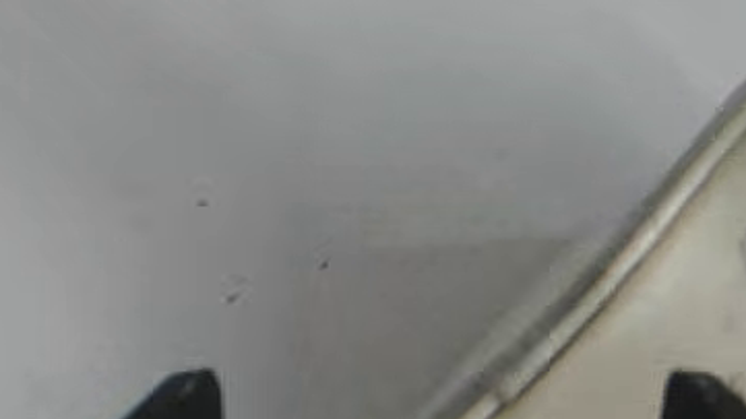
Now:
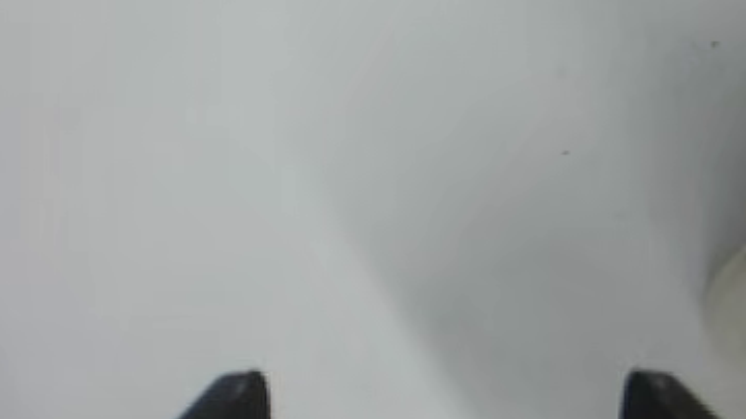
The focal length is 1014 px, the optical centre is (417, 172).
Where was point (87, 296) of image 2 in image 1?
out of view
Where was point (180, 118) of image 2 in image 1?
out of view
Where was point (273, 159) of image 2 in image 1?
out of view
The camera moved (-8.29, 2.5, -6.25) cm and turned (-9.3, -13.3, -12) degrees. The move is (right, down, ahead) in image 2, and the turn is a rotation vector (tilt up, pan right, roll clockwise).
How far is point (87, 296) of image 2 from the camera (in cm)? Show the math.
Match in image 1: out of view, so can't triangulate
Depth by eye ≈ 41.1 cm
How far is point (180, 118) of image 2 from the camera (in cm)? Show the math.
Match in image 1: out of view, so can't triangulate
Depth by eye ≈ 41.4 cm
